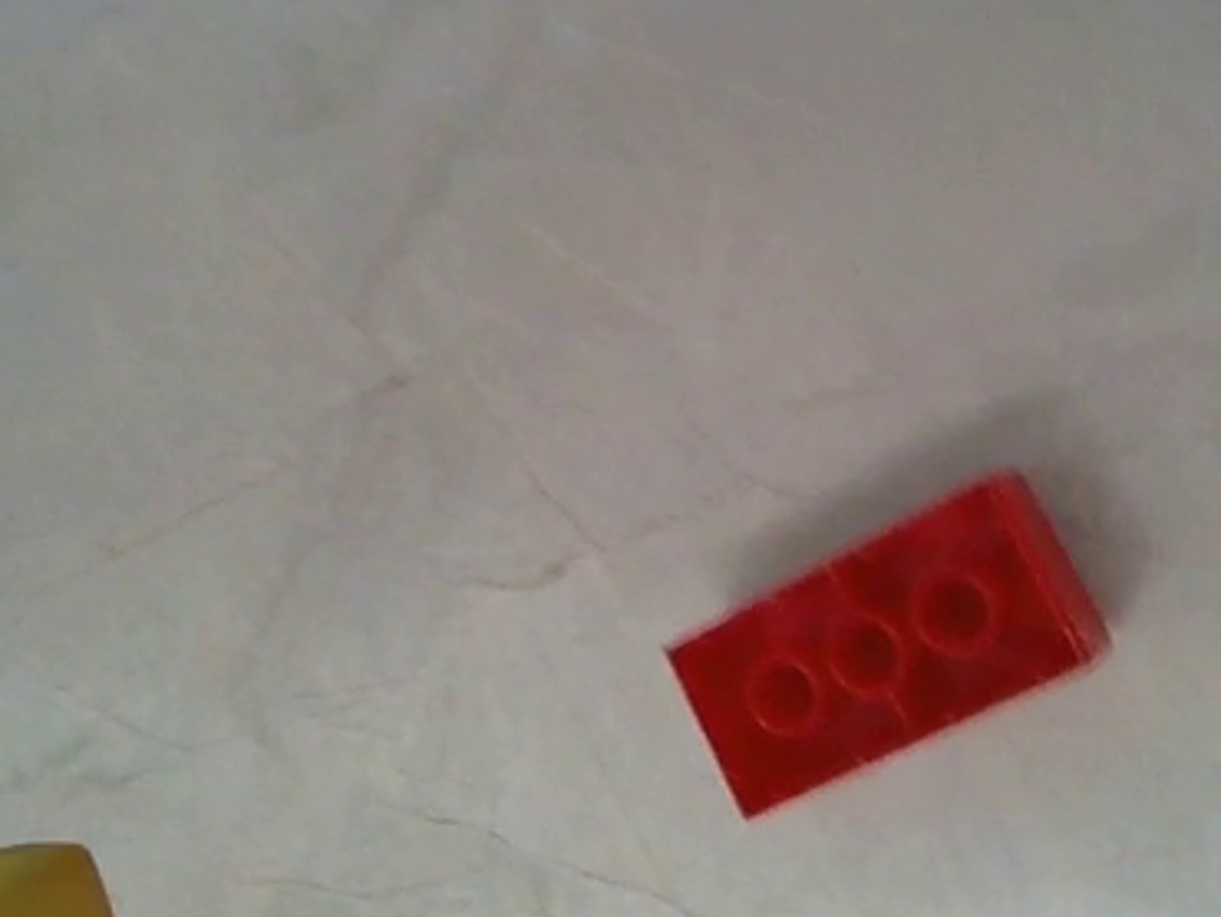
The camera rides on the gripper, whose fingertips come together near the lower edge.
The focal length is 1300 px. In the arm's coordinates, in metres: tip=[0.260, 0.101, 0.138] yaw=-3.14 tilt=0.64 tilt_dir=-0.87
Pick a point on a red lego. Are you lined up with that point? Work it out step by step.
Red lego: pixel (958, 611)
Spot straight below the gripper: (1048, 662)
Offset right in the image ≈ -0.015 m
Offset up in the image ≈ 0.007 m
Image right, in the arm's axes = (cos(yaw), sin(yaw)) = (cos(-3.14), sin(-3.14)) = (-1.000, -0.002)
Image up, in the arm's axes = (-sin(yaw), cos(yaw)) = (0.002, -1.000)
Move = offset right × image right + offset up × image up = -0.015 × (-1.000, -0.002) + 0.007 × (0.002, -1.000) = (0.015, -0.007) m
New position = tip + move = (0.260, 0.101) + (0.015, -0.007) = (0.275, 0.094) m
Distance to move = √(0.015² + (-0.007)²) = 0.017 m
Lined up (within 0.02 m)? 0.017 < 0.02, so yes
